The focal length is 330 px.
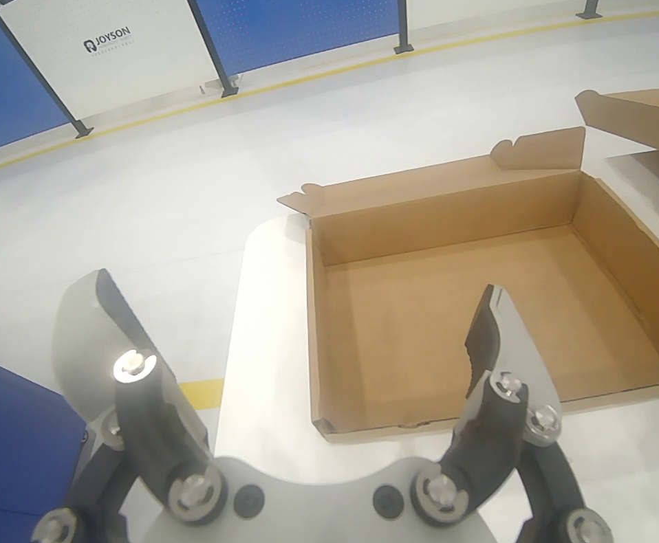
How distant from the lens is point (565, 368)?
0.944 feet

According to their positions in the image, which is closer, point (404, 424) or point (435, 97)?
point (404, 424)

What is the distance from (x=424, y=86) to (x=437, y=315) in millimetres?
2419

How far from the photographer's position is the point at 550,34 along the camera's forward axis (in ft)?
8.12

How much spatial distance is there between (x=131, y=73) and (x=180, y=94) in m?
0.42

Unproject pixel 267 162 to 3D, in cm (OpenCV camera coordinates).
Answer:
(-38.5, -67.5, 203.2)

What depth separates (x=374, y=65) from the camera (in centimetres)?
268.8

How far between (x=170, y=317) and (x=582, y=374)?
56.31 inches

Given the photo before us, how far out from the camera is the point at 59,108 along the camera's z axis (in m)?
2.86

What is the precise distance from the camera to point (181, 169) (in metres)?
2.19

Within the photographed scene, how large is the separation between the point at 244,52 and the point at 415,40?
1450 mm

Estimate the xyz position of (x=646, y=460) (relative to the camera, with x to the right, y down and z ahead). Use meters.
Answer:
(0.243, 0.145, 0.235)

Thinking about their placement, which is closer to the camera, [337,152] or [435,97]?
[337,152]

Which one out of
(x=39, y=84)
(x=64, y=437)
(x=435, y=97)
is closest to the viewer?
(x=64, y=437)

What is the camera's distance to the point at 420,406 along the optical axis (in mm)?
291

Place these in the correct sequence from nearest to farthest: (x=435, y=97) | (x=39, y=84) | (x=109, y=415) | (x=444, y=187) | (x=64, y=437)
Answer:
(x=109, y=415), (x=444, y=187), (x=64, y=437), (x=435, y=97), (x=39, y=84)

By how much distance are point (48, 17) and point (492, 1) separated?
136.22 inches

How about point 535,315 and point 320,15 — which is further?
point 320,15

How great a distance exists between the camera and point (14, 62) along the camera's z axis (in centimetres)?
248.1

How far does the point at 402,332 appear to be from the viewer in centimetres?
34.1

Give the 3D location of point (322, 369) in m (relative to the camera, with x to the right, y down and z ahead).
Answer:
(-0.006, 0.082, 0.275)

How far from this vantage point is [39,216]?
2.17m

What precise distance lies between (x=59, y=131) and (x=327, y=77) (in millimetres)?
2691
